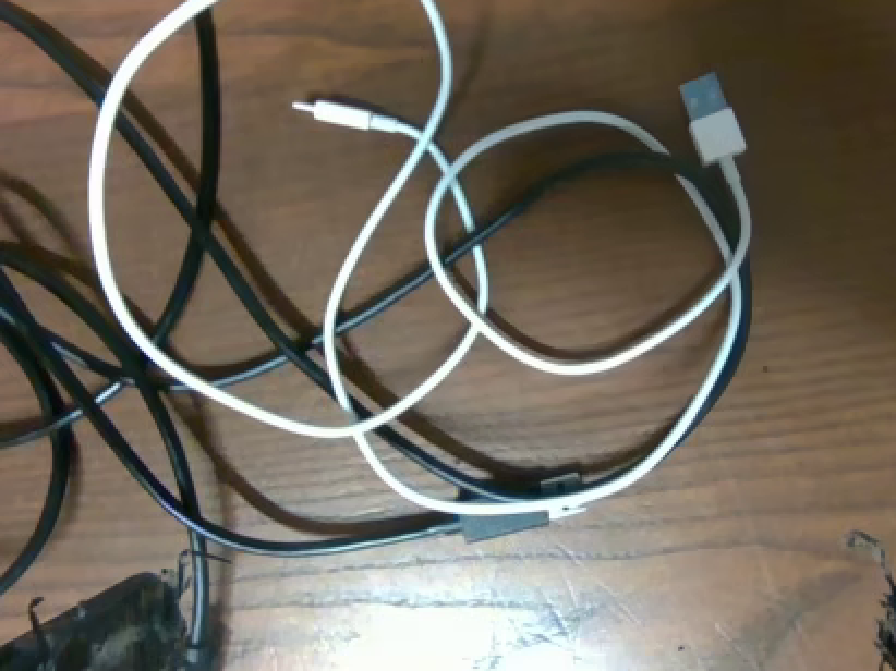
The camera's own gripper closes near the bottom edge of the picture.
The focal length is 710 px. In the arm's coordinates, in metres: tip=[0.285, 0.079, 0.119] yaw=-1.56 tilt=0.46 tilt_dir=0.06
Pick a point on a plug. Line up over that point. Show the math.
Plug: pixel (713, 127)
Going straight down, the gripper lands at: (527, 506)
Gap right in the image: about 0.056 m
Gap up in the image: about 0.116 m
Image right, in the arm's axes = (cos(yaw), sin(yaw)) = (cos(-1.56), sin(-1.56)) = (0.011, -1.000)
Image up, in the arm's axes = (-sin(yaw), cos(yaw)) = (1.000, 0.011)
Move = gap right * image right + gap up * image up = 0.056 * (0.011, -1.000) + 0.116 * (1.000, 0.011) = (0.117, -0.055) m
Target = tip + move = (0.285, 0.079) + (0.117, -0.055) = (0.402, 0.024) m
Length of the move = sqrt(0.117^2 + (-0.055)^2) = 0.129 m
Lined up before moving (within 0.02 m)? 0.129 >= 0.02, so no
